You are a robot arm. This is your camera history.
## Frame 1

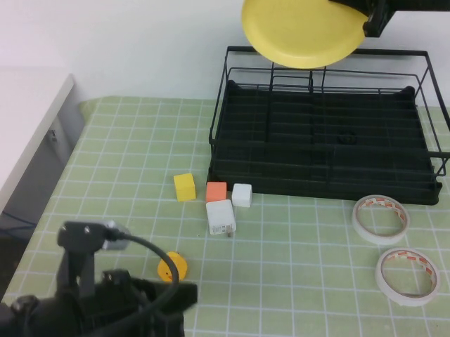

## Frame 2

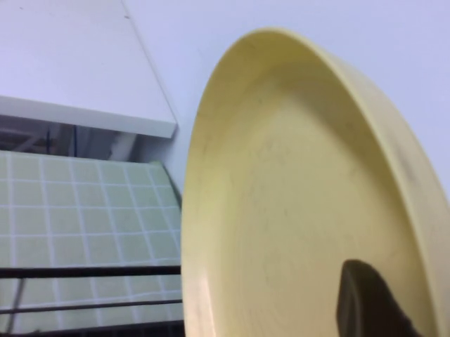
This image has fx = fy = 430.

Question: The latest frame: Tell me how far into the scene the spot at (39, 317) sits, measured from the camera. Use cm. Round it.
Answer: Close to 42 cm.

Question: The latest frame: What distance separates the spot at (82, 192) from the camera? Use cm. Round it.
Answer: I'd estimate 57 cm.

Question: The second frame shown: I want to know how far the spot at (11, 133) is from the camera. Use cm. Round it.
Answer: 145 cm or so.

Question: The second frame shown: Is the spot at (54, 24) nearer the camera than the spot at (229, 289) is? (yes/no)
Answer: no

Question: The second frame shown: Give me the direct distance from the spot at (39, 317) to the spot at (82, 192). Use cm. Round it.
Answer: ~19 cm

